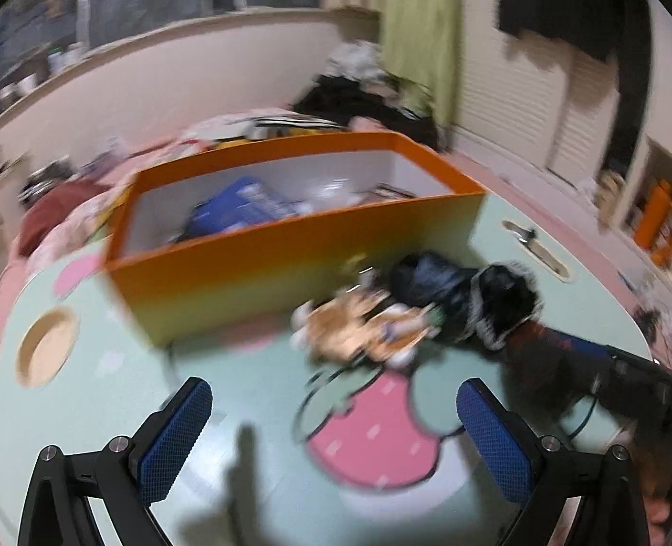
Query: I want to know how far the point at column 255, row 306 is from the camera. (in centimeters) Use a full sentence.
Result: Relative to the camera, the point at column 255, row 306 sits at a depth of 16.5 centimeters.
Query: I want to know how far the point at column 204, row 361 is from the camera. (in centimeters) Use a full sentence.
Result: Relative to the camera, the point at column 204, row 361 sits at a depth of 14.9 centimeters.
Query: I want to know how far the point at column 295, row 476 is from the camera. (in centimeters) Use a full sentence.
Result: Relative to the camera, the point at column 295, row 476 sits at a depth of 10.9 centimeters.
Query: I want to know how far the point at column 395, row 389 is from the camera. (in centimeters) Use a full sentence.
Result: Relative to the camera, the point at column 395, row 389 sits at a depth of 14.5 centimeters.
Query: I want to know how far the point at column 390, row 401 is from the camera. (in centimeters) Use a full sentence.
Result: Relative to the camera, the point at column 390, row 401 sits at a depth of 14.0 centimeters.
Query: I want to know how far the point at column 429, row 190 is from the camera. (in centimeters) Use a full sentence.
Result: Relative to the camera, the point at column 429, row 190 sits at a depth of 24.3 centimeters.
